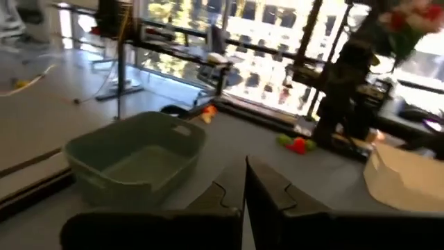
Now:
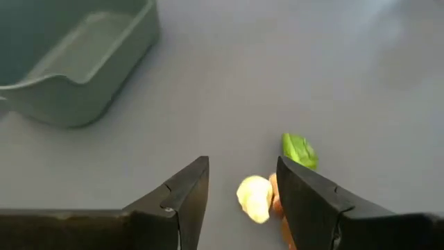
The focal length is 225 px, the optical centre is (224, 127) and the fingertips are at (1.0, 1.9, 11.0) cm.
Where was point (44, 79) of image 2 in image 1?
[142, 183]
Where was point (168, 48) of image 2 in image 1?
[197, 182]
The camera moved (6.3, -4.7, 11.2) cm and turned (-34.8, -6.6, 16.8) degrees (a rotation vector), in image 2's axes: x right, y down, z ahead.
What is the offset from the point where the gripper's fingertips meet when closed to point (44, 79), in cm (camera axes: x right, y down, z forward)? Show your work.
In image 1: (142, 183)
Lens distortion: small
Without the rotation = (142, 183) rotated by (34.8, 6.6, -16.8) degrees = (169, 62)
Shift in x = 169 - 44 = 125 px
Pixels from centre = 169 - 224 = -55 px
Depth = (focal length * move right - pixels from centre * move ahead) / shift = (225 * 6.3 - (-55) * 11.2) / 125 = (1417.5 - (-616)) / 125 = 2033.5 / 125 = 16.3 cm
Right of the camera ~ -13.2 cm
Down from the camera ~ -3.5 cm
From the fingertips = (right, down, depth) - fingertips = (-13.2, -3.5, 16.3) - (1.0, 1.9, 11.0) = (-14.2, -5.4, 5.3) cm
If I closed now, would that point be between the fingertips? no
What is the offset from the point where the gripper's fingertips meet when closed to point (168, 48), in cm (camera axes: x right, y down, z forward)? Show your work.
In image 1: (197, 182)
Lens distortion: small
Without the rotation = (197, 182) rotated by (34.8, 6.6, -16.8) degrees = (220, 44)
Shift in x = 220 - 168 = 52 px
Pixels from centre = 220 - 224 = -4 px
Depth = (focal length * move right - pixels from centre * move ahead) / shift = (225 * 6.3 - (-4) * 11.2) / 52 = (1417.5 - (-44.8)) / 52 = 1462.3 / 52 = 28.1 cm
Right of the camera = (x - centre x) * depth / focal length = (168 - 224) * 28.1 / 225 = -7.0 cm
Down from the camera = (y - centre y) * depth / focal length = (48 - 127) * 28.1 / 225 = -9.9 cm
From the fingertips = (right, down, depth) - fingertips = (-7.0, -9.9, 28.1) - (1.0, 1.9, 11.0) = (-8.0, -11.8, 17.1) cm
If I closed now, would that point be between the fingertips? no
